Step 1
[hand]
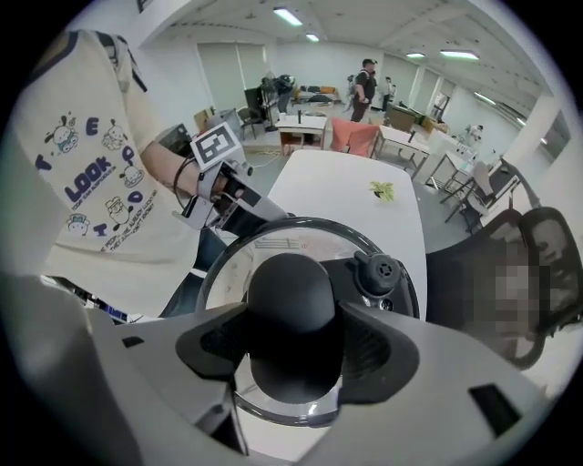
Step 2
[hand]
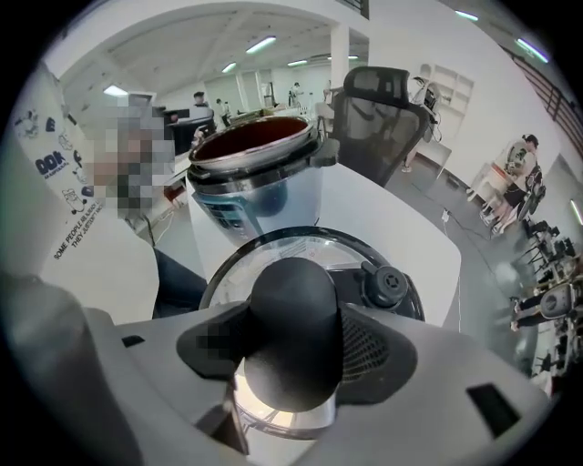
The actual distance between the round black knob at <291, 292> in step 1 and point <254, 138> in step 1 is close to 361.4 cm.
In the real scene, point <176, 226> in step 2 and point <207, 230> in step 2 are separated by 180.6 cm, point to point.
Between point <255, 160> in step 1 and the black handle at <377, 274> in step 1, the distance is 237.1 cm.
